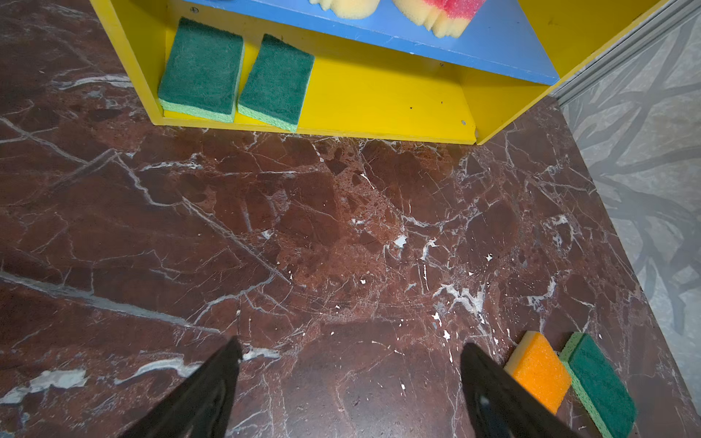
**If the green sponge at 198,90 and the orange sponge at 534,365 were packed into a tray keeping their left-to-right order from the photo, which end would the orange sponge at 534,365 go in, right or left?**
Right

**Swinging the camera left or right would put the green sponge at 198,90 farther from the centre of view. Which is it?**
Right

**Seen through the front of a slide of this image, which side holds the orange sponge at 534,365, left or right?**
Right

